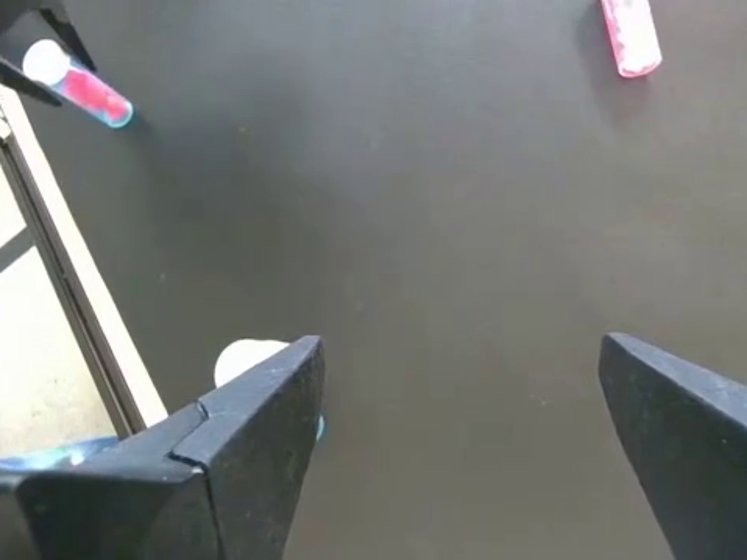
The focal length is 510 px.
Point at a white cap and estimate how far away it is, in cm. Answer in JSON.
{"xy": [46, 60], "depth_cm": 29.7}
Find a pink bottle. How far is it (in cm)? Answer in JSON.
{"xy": [624, 38], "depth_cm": 27.7}
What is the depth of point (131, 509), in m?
0.044
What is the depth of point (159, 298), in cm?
33.4
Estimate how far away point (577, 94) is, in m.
0.295
